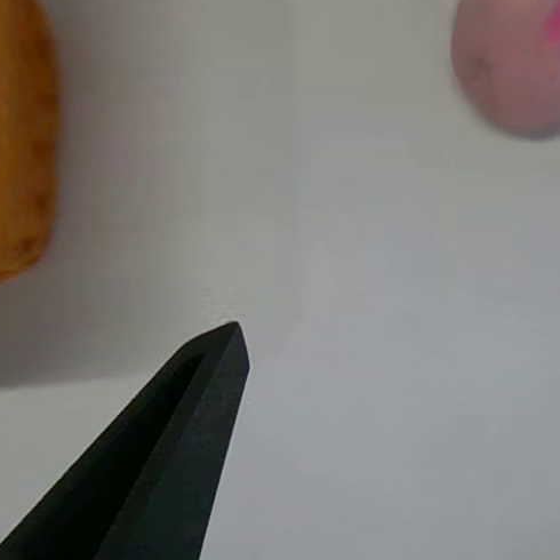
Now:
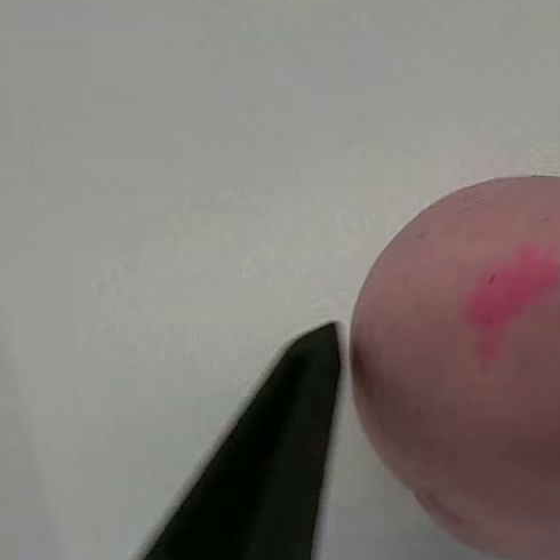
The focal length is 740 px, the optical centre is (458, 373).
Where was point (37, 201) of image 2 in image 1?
out of view
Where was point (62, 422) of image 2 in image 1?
[277, 90]
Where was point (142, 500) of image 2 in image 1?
[308, 129]
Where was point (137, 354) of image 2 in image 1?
[318, 64]
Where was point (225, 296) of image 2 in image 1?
[364, 43]
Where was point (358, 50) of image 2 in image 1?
out of view
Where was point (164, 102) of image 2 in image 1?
out of view
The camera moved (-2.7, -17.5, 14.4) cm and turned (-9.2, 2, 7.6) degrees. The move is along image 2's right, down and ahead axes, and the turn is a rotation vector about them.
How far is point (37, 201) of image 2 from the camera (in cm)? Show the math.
Match in image 1: out of view, so can't triangulate
Depth ≈ 15.6 cm
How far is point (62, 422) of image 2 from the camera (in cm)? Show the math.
Match in image 1: (277, 90)
Lens distortion: small
Corrected for the turn = (277, 90) rotated by (9.2, -2, -7.6) degrees = (187, -28)
Disparity in y = -28 − 422 = -450 px
Pixels from centre = -28 − 373 = -401 px
Depth = (focal length × move down − pixels from centre × move ahead) / disparity = (740 × (-17.5) − (-401) × 14.4) / (-450) = (-12950 − (-5774.4)) / (-450) = -7175.6 / (-450) = 15.9 cm
